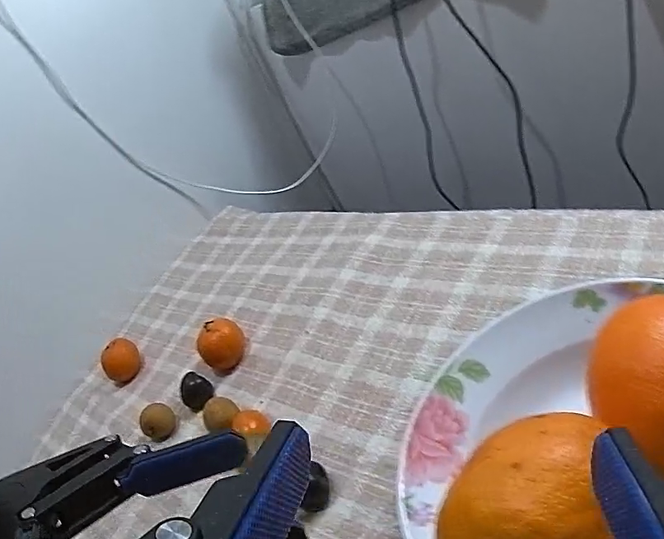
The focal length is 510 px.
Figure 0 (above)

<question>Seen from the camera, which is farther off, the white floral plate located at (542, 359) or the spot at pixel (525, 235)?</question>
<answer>The spot at pixel (525, 235).</answer>
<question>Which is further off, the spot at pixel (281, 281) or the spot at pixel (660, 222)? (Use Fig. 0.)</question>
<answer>The spot at pixel (281, 281).</answer>
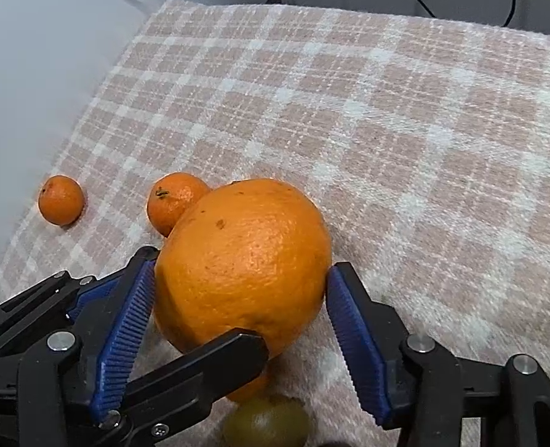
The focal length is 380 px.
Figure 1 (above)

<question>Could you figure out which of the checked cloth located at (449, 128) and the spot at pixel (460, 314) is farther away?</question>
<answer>The checked cloth located at (449, 128).</answer>
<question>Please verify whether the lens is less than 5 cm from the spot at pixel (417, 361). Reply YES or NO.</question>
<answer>NO.</answer>
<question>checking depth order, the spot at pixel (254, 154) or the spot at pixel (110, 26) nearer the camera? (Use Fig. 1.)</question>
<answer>The spot at pixel (254, 154).</answer>
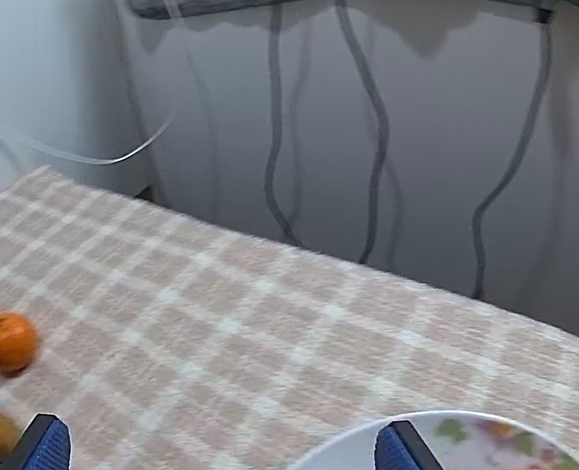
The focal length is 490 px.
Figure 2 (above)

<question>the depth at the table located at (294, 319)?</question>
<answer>29.0 cm.</answer>
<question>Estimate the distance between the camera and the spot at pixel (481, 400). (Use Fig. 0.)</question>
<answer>22.1 cm.</answer>
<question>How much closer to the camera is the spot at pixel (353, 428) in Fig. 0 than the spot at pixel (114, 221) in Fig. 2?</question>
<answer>10.5 cm.</answer>
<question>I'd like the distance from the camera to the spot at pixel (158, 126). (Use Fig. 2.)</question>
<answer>59.6 cm.</answer>
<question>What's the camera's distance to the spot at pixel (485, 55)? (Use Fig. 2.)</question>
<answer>36.5 cm.</answer>
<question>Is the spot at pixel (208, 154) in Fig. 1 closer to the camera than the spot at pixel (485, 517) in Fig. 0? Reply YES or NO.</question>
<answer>NO.</answer>
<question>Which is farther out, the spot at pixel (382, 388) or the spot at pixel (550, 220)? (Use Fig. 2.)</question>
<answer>The spot at pixel (550, 220).</answer>
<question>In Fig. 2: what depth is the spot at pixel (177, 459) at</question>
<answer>21.8 cm.</answer>
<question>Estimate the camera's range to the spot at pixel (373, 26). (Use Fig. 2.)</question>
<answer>39.9 cm.</answer>
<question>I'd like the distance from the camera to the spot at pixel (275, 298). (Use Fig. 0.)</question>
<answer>40.7 cm.</answer>
